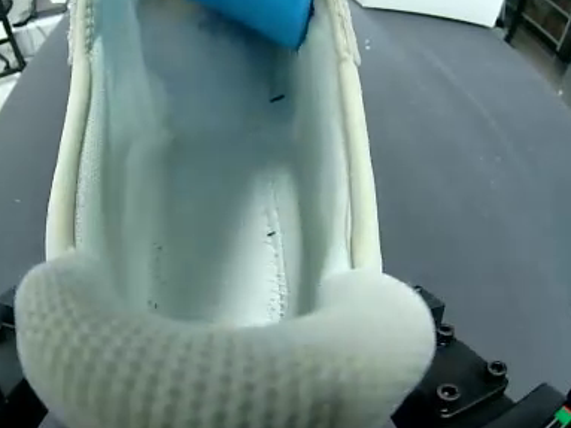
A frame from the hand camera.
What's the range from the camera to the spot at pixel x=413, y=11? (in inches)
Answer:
14.3 in
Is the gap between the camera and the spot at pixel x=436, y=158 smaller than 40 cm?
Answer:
yes
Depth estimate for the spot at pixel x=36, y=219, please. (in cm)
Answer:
13.5 cm
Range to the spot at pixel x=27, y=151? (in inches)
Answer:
6.2 in
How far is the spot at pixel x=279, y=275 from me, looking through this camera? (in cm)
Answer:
13.7 cm
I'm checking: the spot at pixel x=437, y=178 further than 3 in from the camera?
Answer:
yes
